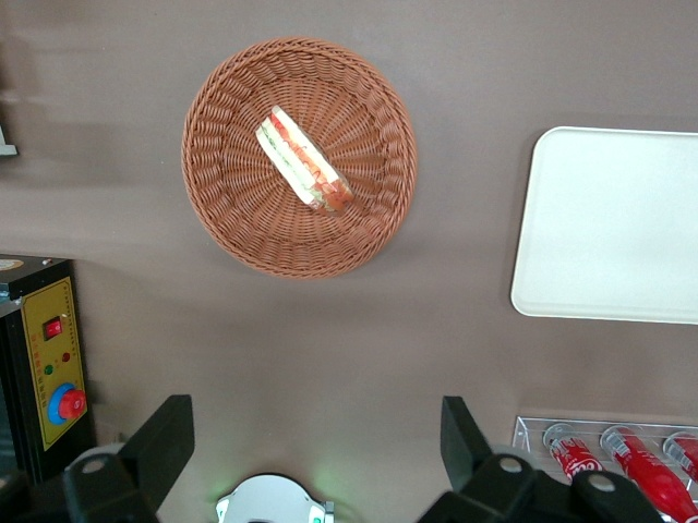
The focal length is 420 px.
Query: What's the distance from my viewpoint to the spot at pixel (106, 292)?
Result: 0.635 m
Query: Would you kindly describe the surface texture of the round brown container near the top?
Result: It has a woven, wicker-like texture.
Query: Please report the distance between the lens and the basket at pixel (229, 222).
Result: 0.570 m
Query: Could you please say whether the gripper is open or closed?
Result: It is open.
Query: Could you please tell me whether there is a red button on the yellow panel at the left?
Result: Yes, there is a round red button on the yellow panel.
